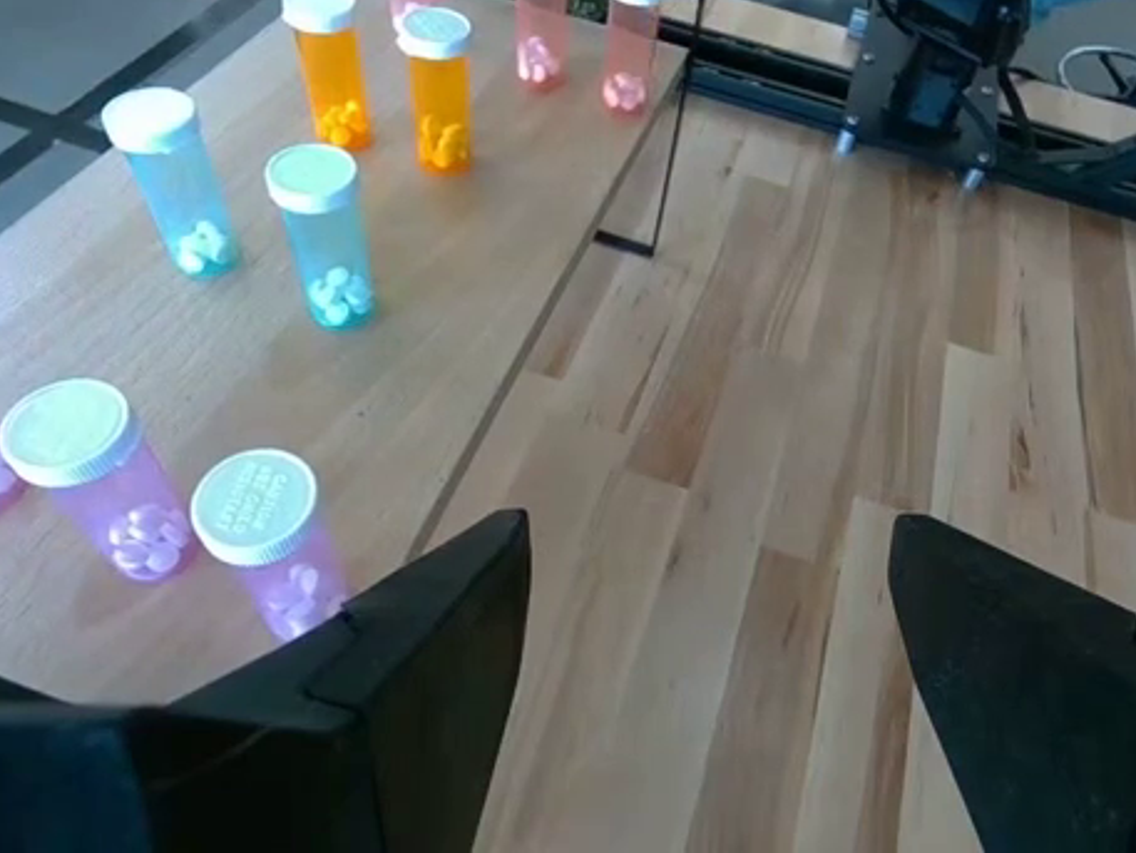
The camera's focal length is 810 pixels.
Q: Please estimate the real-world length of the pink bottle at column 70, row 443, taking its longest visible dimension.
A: about 2.3 inches
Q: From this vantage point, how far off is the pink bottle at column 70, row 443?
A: about 7.1 inches
